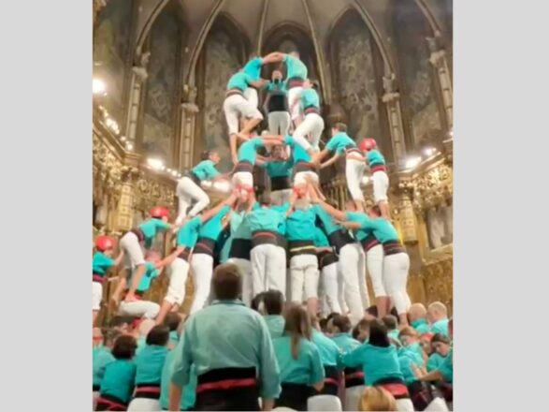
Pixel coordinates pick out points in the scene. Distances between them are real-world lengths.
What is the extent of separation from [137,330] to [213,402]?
211 cm

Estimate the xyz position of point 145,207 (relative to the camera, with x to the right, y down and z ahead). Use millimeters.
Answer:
(-1579, 17, 6678)

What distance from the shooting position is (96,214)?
6113 mm

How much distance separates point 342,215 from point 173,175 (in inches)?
86.3

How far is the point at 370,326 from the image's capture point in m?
4.38

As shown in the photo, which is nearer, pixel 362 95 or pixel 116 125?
pixel 116 125

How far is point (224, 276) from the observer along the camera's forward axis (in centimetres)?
361

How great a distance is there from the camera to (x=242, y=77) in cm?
716

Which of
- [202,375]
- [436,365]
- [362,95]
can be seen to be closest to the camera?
[202,375]

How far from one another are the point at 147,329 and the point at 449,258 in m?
3.39

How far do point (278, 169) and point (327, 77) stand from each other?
186 cm

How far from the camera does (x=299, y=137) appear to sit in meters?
7.01

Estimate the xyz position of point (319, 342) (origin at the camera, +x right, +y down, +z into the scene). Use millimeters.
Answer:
(360, 1092, 4401)

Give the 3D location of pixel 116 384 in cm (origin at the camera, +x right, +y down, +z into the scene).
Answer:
(-133, 150, 459)

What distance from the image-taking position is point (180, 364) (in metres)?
3.63

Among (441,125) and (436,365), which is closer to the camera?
(436,365)

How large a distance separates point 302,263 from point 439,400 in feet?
6.64

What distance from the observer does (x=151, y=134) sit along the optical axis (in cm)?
722

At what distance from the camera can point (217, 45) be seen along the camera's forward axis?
7.74 m

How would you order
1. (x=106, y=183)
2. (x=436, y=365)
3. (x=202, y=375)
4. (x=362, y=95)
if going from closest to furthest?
(x=202, y=375) → (x=436, y=365) → (x=106, y=183) → (x=362, y=95)

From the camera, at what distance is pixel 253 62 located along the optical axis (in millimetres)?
7227

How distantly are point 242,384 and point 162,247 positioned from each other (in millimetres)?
3175

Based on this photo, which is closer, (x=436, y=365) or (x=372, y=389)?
(x=372, y=389)
